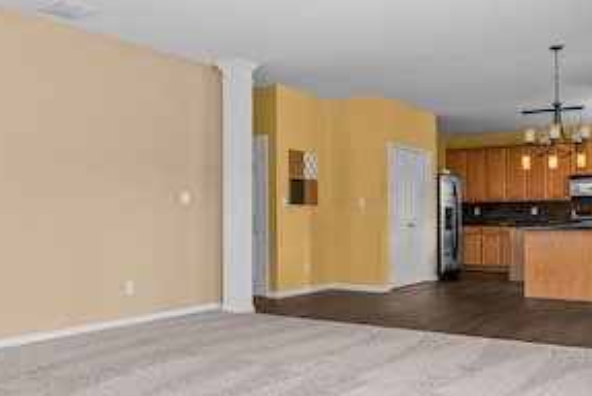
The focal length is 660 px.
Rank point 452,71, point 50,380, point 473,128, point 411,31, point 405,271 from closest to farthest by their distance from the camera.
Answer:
point 50,380 < point 411,31 < point 452,71 < point 405,271 < point 473,128

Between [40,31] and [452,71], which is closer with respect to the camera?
[40,31]

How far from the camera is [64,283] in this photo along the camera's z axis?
5.24m

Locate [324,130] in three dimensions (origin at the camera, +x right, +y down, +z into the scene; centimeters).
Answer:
(34, -86, 878)

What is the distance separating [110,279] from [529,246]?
5.09 m

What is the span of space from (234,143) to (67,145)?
193cm

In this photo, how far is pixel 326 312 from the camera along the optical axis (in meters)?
6.70

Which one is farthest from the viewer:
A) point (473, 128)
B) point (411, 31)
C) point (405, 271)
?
point (473, 128)

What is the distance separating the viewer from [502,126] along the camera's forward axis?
11.6 metres

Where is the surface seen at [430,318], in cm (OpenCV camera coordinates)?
(125, 116, 638)

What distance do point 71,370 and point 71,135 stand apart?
2.15m

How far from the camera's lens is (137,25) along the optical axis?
5.47m

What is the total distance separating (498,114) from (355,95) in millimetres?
2785

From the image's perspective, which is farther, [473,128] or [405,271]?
[473,128]

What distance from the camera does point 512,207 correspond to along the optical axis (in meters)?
12.2

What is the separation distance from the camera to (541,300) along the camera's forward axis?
7872 mm

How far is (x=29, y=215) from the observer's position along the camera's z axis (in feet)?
16.3

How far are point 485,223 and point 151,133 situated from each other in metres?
7.82

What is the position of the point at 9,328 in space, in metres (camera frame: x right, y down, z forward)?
(-2.22, 1.01, 4.79)

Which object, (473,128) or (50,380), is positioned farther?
(473,128)

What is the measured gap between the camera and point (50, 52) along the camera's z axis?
5252 mm

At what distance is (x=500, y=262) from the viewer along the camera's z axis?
11919 millimetres

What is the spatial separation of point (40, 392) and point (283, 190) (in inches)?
185
